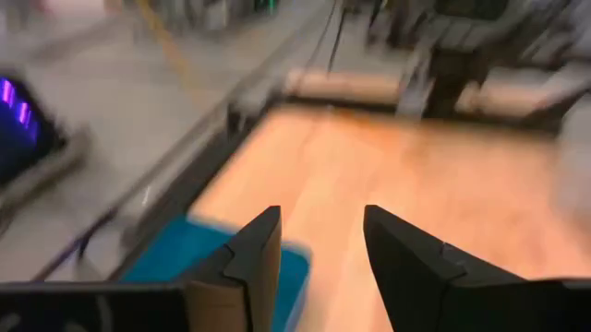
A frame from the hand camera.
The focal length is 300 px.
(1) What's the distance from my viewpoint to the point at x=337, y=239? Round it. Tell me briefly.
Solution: Roughly 0.41 m from the viewpoint.
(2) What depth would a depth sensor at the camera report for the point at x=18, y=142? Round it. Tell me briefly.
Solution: Maybe 1.73 m.
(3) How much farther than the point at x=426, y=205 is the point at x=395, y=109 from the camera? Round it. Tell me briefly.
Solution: The point at x=395, y=109 is farther by 0.19 m.
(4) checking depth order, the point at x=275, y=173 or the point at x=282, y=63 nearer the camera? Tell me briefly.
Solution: The point at x=275, y=173, it seems.
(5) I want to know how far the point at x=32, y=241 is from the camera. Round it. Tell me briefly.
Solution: Roughly 1.61 m.
